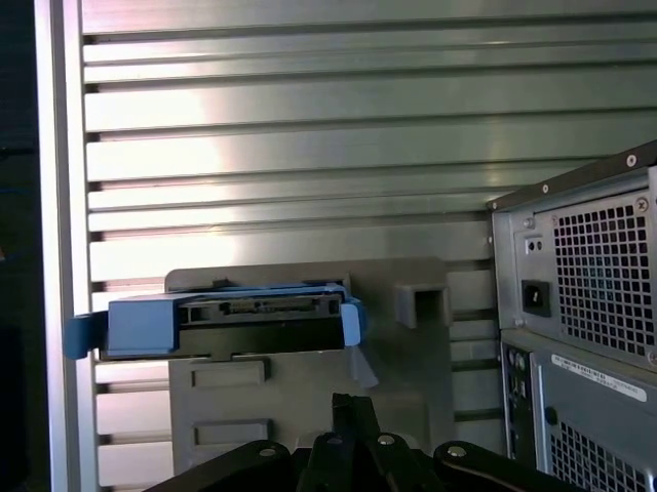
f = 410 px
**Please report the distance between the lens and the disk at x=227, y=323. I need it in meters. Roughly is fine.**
0.17 m

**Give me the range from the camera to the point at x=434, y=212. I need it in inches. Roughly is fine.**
13 in

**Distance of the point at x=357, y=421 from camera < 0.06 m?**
No

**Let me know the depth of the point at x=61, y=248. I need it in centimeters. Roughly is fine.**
32 cm

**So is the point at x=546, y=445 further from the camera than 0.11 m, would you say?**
Yes

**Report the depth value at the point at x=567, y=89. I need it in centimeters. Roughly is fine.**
33 cm

